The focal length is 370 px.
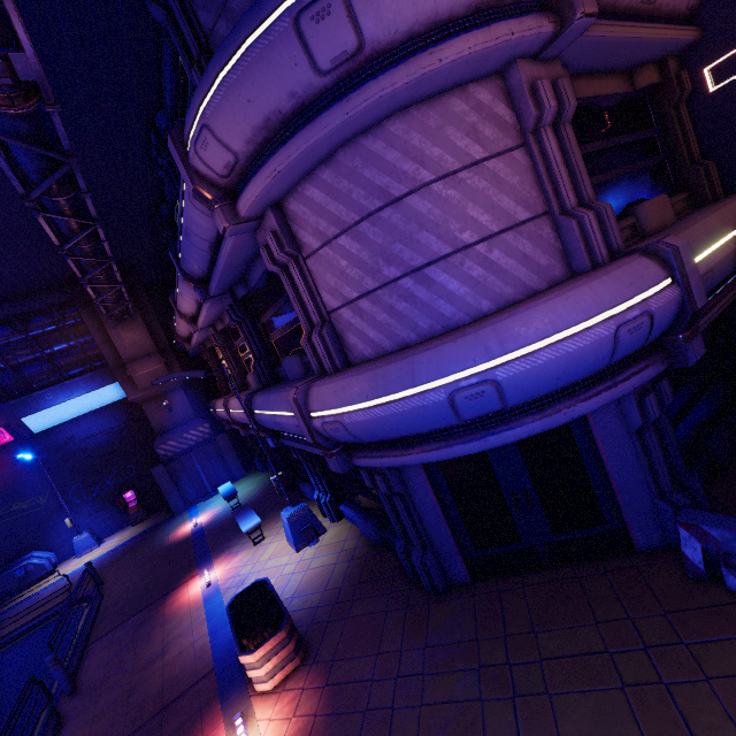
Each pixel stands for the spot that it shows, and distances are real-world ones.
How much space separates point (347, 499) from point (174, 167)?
424 inches

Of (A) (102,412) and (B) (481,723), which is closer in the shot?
(B) (481,723)

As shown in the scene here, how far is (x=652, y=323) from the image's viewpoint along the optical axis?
463cm

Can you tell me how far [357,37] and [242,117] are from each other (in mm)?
1742

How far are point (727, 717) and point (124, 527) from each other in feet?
84.0

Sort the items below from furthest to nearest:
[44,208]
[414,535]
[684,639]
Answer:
[44,208] > [414,535] > [684,639]

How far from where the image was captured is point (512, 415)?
198 inches

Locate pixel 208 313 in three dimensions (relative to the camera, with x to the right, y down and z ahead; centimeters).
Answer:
(-544, -186, 1256)

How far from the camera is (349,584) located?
27.6ft

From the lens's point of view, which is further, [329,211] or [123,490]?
[123,490]

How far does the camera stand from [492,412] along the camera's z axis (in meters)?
4.87

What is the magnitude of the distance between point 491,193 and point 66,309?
856 inches

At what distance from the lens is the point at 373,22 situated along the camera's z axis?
4137mm

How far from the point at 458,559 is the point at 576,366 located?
4.45 metres

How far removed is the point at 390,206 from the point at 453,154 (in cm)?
108

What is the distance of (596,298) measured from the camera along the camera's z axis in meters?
4.47

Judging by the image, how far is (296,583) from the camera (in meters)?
9.28

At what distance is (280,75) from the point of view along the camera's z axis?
4.45 meters

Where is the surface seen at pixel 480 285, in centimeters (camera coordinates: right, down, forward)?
(160, -117, 526)

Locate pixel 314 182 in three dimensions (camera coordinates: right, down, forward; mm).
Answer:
(-816, -2833, 5613)

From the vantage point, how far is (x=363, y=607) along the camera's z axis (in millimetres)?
7531

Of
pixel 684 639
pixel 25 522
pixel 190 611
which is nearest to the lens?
pixel 684 639

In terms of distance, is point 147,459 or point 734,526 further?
point 147,459
